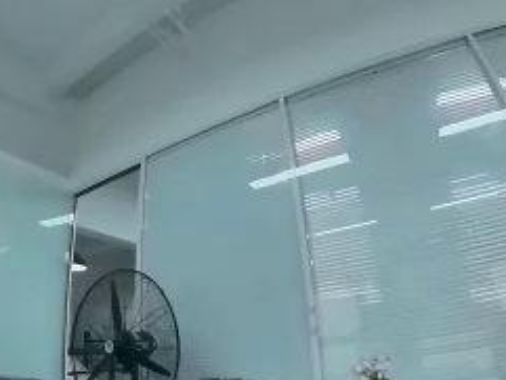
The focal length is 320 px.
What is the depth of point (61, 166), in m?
2.736
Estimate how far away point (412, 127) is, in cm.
133.7
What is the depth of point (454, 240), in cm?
113.8
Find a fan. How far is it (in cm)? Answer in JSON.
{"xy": [124, 334], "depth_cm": 148.3}
